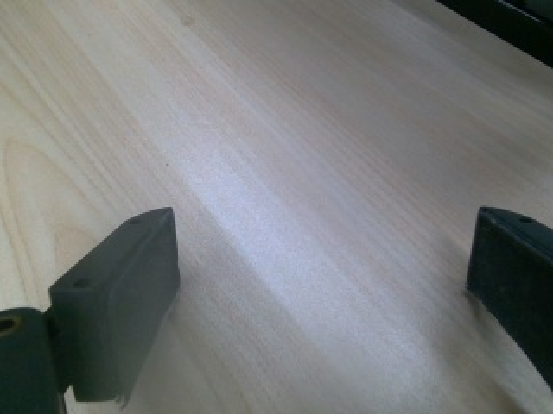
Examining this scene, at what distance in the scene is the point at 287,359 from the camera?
9.3 cm

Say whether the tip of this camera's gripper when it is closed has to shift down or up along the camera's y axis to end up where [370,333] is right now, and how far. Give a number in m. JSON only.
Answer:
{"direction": "down", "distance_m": 0.026}

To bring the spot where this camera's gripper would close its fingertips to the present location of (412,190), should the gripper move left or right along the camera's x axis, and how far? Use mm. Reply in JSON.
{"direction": "right", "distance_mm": 29}

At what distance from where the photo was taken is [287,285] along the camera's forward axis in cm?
10.2

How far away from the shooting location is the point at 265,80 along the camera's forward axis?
0.459ft

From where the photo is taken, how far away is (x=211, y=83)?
0.140 meters

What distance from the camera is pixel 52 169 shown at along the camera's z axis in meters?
0.125

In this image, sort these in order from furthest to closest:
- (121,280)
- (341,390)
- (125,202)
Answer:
(125,202), (341,390), (121,280)

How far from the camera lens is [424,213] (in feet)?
0.362

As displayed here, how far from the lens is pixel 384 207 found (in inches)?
4.40

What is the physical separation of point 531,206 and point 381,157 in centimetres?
4.7

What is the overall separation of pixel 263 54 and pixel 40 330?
123mm

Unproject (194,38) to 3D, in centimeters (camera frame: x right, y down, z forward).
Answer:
(-3.3, -6.8, 15.3)

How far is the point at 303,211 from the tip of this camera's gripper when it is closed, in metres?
0.007

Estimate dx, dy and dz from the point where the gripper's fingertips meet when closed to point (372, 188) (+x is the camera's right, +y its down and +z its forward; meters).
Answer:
(0.016, -0.012, 0.003)

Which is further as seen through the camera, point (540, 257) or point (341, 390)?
point (341, 390)

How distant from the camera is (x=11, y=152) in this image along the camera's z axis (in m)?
0.129

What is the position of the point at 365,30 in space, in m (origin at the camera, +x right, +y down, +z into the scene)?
(0.036, -0.072, 0.151)

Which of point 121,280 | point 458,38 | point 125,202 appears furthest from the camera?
point 458,38

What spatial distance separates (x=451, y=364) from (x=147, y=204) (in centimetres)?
9.5

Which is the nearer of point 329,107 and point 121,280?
point 121,280

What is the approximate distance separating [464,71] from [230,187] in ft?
0.321

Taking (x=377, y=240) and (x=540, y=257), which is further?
(x=377, y=240)

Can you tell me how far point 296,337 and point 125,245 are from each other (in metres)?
0.048

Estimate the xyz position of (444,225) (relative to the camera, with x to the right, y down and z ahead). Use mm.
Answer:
(49, 5, 108)

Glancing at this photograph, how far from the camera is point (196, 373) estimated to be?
9.3 cm

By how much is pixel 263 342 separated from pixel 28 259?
0.072 meters
